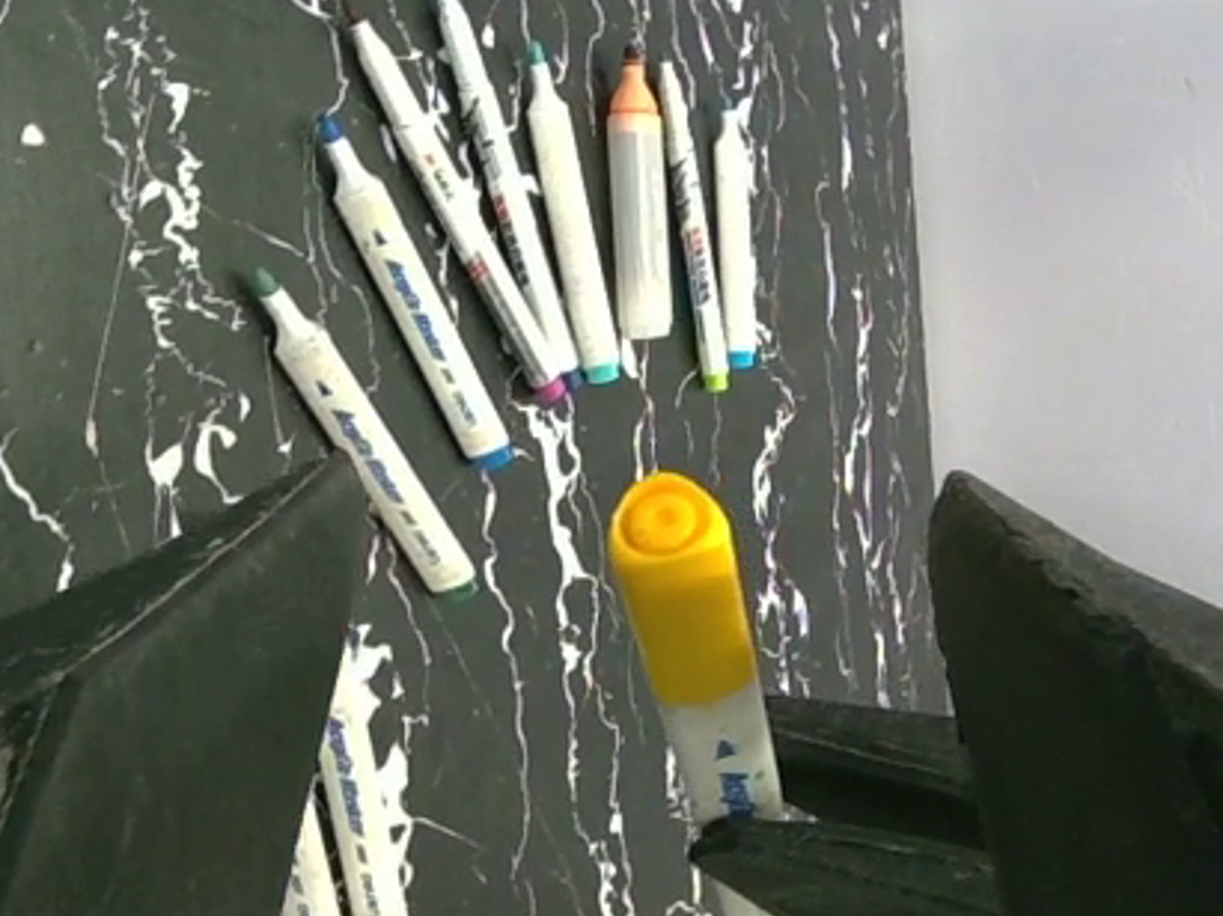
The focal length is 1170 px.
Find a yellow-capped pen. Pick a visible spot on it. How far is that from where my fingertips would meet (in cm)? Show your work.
Where the fingertips would meet: at (636, 496), depth ~ 14.9 cm
Yellow-capped pen: at (668, 545), depth ~ 11.8 cm
Forward = object depth - fingertip depth = 11.8 - 14.9 = -3.1 cm
Right of the fingertips ~ 0.4 cm
Down from the fingertips ~ 0.1 cm
Distance = sqrt(forward**2 + right**2 + down**2) = sqrt((-3.1)**2 + 0.4**2 + 0.1**2) = 3.1 cm
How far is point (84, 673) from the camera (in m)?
0.08
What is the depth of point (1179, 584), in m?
0.70
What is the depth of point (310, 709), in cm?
10.4
